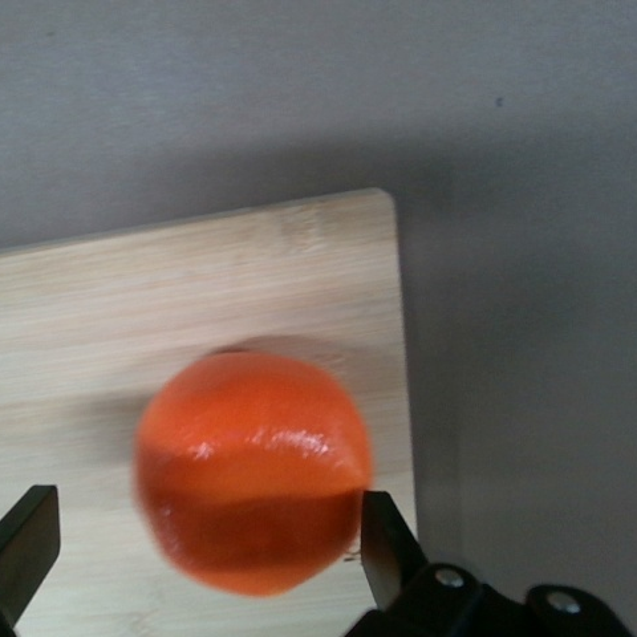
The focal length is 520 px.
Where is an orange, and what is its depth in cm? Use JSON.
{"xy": [255, 458], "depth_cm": 14.1}
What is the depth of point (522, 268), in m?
0.191
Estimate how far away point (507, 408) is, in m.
0.210
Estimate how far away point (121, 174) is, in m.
0.182
